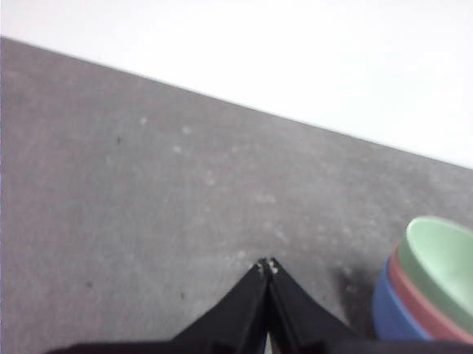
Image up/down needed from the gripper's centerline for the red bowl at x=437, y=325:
down
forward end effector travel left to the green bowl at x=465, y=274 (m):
0.21
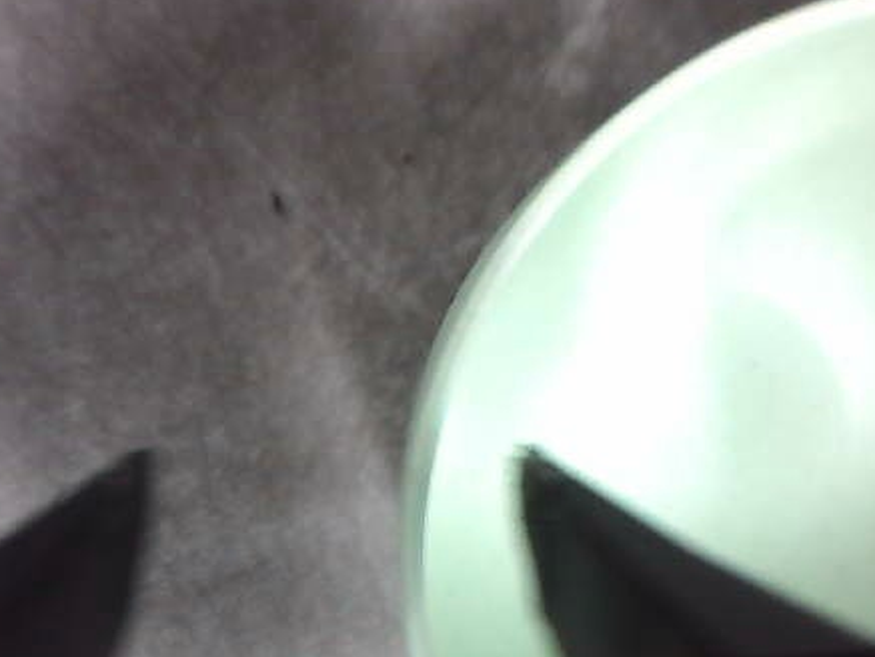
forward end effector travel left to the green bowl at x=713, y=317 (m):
0.06
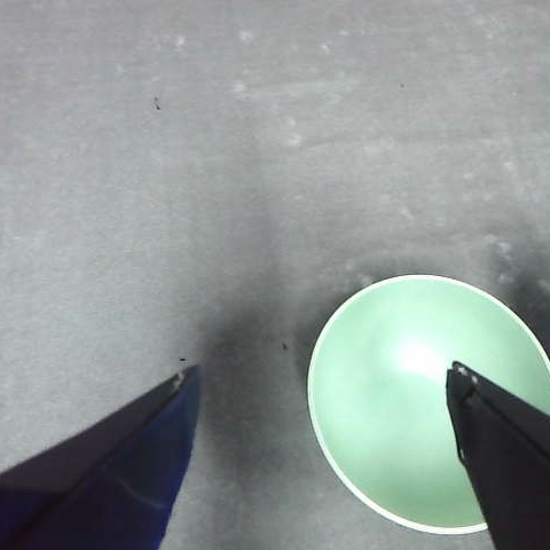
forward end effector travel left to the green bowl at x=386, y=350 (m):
0.22
